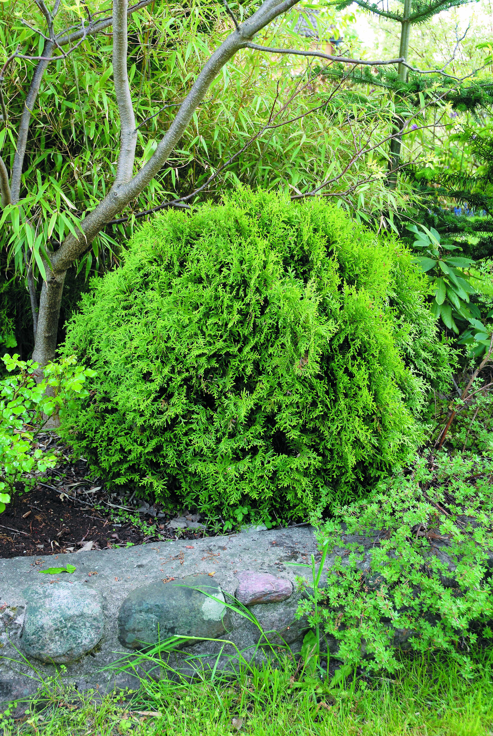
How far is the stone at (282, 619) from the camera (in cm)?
234.0
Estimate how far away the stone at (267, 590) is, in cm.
238.0
